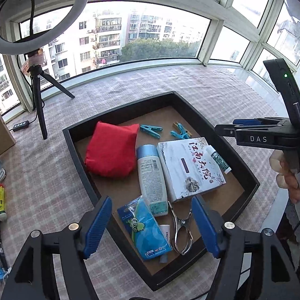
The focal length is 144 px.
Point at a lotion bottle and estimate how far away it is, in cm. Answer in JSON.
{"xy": [151, 179], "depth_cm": 26.0}
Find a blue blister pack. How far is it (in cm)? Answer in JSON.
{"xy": [145, 230], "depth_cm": 22.2}
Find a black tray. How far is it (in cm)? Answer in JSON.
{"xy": [251, 181], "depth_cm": 28.4}
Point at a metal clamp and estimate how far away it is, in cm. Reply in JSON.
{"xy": [181, 228], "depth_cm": 24.2}
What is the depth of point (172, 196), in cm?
25.1
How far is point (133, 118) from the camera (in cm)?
36.3
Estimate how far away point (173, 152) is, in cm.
28.5
